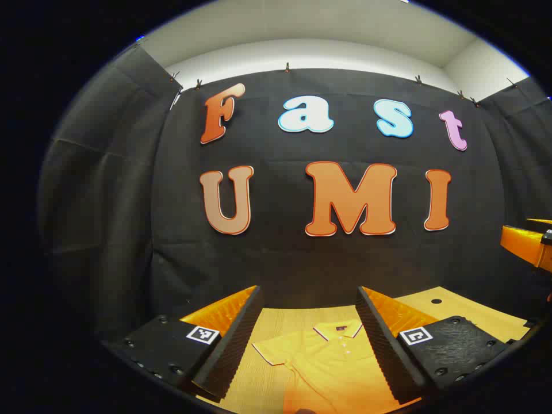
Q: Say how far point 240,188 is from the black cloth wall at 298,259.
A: 40.5cm
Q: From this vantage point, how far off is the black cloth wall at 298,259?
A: 70.3cm
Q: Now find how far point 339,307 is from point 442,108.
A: 143.3cm
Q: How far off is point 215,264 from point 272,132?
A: 70.6cm
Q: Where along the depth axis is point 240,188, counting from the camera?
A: 75.3cm
